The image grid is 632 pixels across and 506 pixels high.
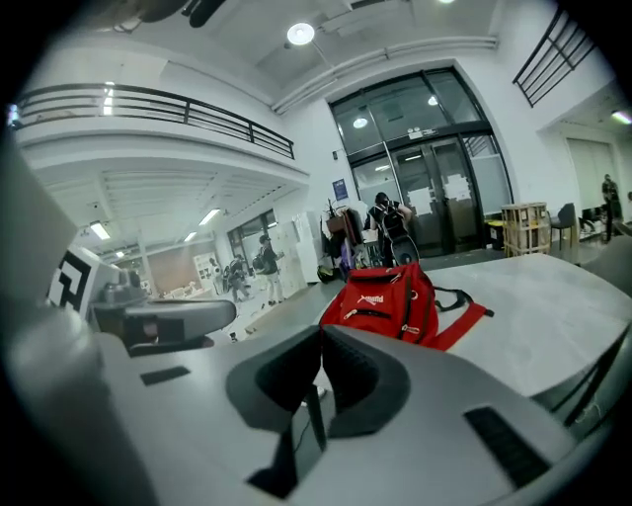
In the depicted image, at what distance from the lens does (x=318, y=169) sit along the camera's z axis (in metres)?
3.32

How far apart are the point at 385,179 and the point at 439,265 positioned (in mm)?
2137

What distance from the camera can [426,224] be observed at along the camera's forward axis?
9.224ft

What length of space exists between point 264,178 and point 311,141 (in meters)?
1.74

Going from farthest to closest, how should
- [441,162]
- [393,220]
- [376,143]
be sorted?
[376,143] → [441,162] → [393,220]

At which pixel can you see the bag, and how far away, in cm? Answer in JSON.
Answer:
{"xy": [386, 302], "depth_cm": 43.4}

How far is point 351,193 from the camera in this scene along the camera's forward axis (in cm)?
310.8

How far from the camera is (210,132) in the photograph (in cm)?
140.4

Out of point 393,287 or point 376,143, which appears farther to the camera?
point 376,143

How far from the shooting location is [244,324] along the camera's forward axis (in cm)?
258.3

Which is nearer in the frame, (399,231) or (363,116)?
(399,231)

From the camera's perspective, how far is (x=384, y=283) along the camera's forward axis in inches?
19.05

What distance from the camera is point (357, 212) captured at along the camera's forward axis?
9.646ft

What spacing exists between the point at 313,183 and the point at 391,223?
2.39m

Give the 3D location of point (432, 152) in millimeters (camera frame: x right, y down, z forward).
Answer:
(2346, -2110, 2391)

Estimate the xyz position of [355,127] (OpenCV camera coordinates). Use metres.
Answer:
(0.816, -3.035, 2.993)

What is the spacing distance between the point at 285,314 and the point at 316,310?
2.028 feet

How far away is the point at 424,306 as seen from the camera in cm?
36.5
